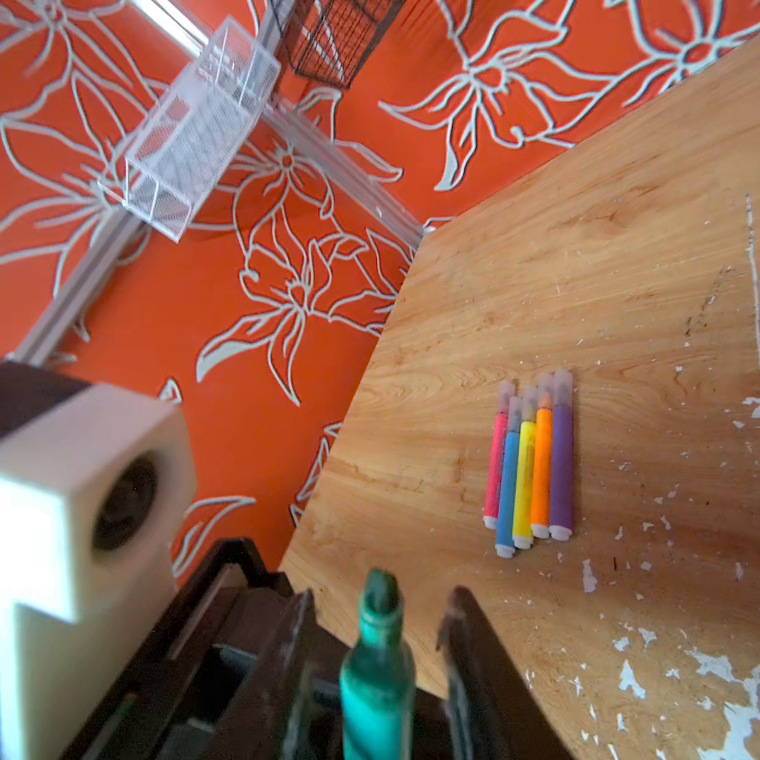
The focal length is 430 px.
Pushing the teal plastic marker at (x=377, y=669) over toward the purple plastic marker at (x=562, y=381): left or right, camera view?
right
For an arm entering from the left edge of the camera's view, which of the purple plastic marker at (x=562, y=381) or the teal plastic marker at (x=377, y=669) is first in line?
the teal plastic marker
